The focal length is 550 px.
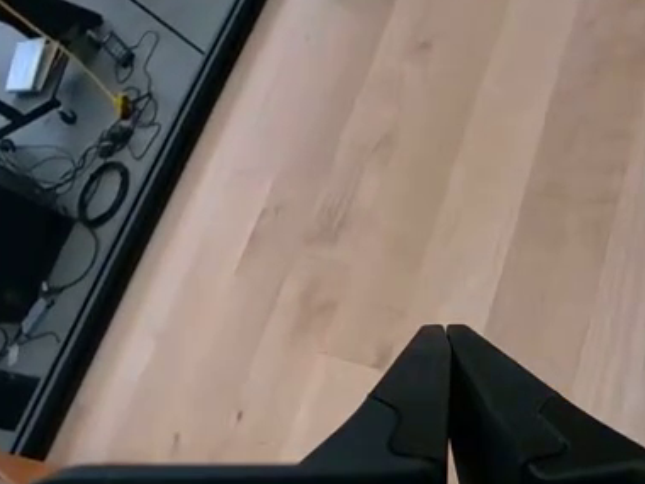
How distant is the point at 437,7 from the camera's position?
0.384 m

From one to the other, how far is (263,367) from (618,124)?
0.782 ft

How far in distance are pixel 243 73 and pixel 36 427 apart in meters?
0.322

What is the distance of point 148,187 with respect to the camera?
18.38 inches

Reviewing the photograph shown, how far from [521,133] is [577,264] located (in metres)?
0.088

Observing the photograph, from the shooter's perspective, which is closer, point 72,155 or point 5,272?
point 5,272

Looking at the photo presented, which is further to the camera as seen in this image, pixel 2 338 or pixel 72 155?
pixel 72 155

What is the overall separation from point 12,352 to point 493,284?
7.880ft

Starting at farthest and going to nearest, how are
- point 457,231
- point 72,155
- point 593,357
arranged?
point 72,155, point 457,231, point 593,357

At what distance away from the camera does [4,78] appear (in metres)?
3.107

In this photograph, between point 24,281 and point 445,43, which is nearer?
point 445,43

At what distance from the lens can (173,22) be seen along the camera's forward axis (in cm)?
271.3

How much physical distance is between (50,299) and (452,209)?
7.468 feet

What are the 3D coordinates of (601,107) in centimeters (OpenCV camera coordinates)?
(14.6, -7.0, 27.5)

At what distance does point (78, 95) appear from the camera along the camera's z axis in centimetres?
295.3

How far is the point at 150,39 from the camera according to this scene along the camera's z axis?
9.106ft

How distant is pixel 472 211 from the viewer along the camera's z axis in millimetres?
294

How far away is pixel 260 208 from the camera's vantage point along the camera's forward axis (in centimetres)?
40.0

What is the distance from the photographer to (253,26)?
0.518m

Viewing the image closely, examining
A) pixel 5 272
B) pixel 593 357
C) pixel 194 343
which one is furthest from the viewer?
pixel 5 272

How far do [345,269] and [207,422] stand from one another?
125 millimetres

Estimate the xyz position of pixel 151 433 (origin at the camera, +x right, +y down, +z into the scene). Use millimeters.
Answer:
(-109, 124, 365)

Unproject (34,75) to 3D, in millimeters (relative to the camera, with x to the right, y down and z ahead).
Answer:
(-1395, -812, 2884)
